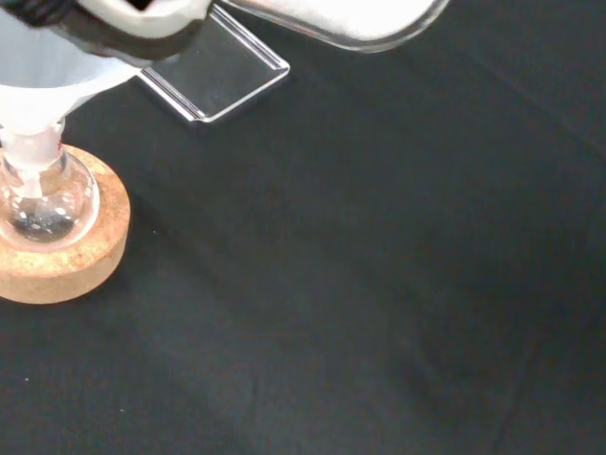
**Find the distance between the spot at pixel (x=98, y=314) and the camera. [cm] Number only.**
28.9

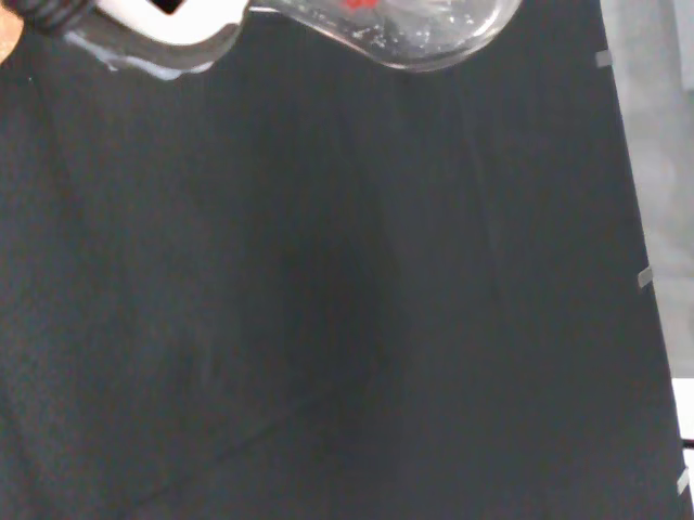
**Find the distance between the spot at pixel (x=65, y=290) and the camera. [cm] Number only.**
33.0

